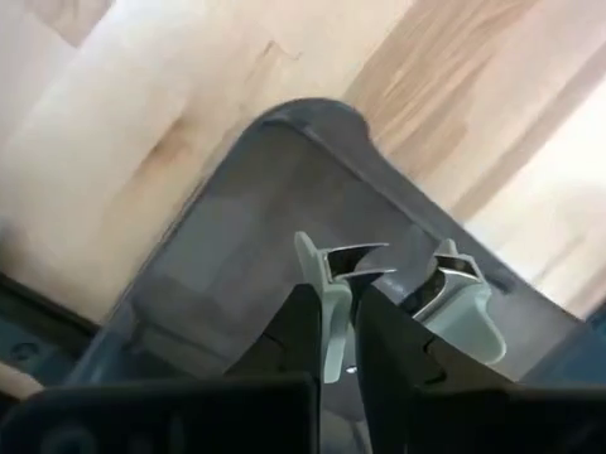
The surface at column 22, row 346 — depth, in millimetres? Estimated at 169 mm.
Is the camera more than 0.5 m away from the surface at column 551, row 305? No.
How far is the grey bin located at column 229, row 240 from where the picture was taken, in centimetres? About 19.7 cm from the camera.
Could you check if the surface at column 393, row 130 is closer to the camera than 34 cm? Yes.
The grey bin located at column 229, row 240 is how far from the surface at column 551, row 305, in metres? It comes to 0.211 m.
